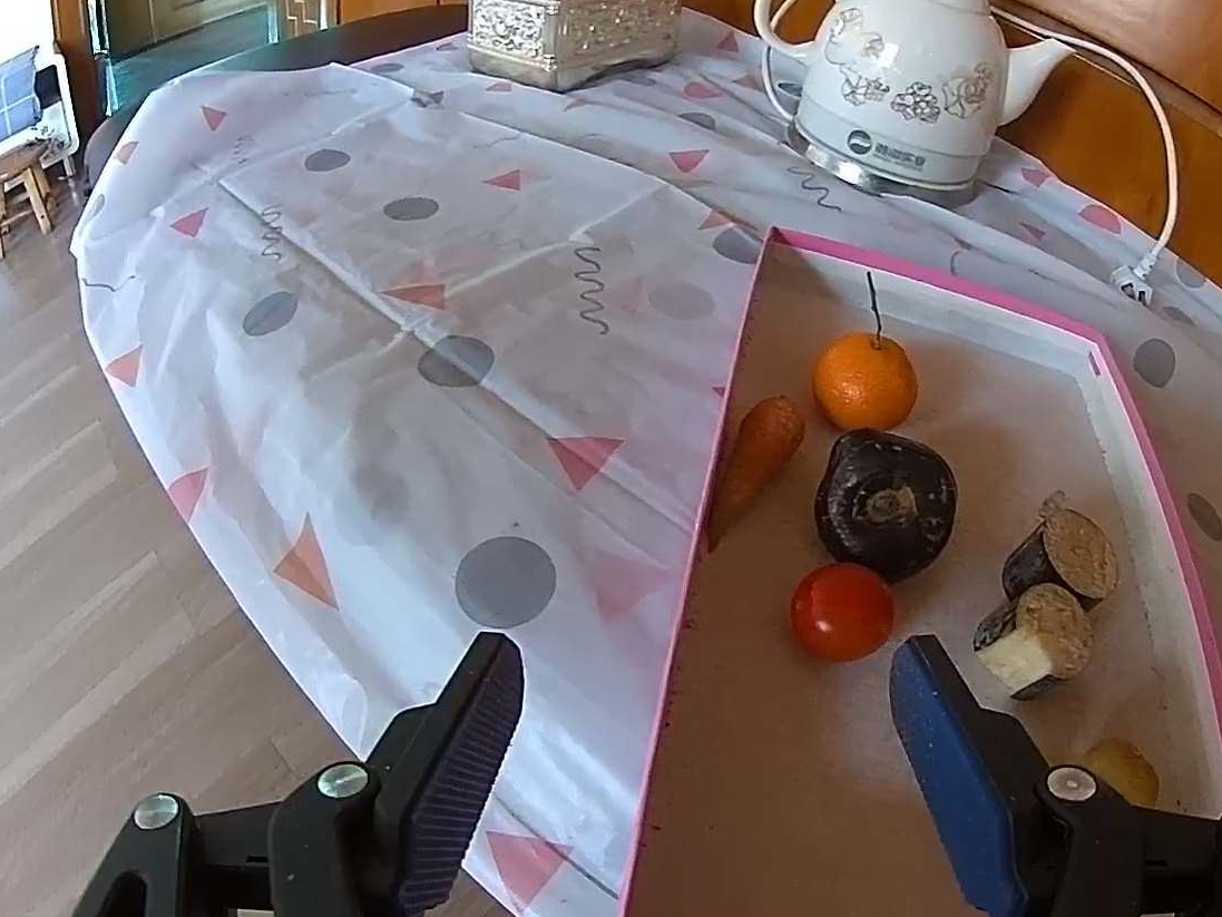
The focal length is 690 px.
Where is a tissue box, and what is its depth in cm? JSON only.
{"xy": [551, 20], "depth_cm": 44.4}
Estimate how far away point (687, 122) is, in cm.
46.1
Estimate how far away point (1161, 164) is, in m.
0.434
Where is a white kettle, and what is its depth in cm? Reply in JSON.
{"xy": [910, 75], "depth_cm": 38.7}
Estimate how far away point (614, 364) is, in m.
0.272
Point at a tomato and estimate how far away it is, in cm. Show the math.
Position in the image: (842, 608)
Opposite edges: (842, 563), (842, 661)
Size in the image = 661 − 563 = 98 px
Real size ≈ 2.8 cm
Depth = focal length × real size / size in the image = 690 × 2.8 / 98 = 19.7 cm
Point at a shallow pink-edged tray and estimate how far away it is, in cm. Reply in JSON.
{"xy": [787, 845], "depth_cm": 15.7}
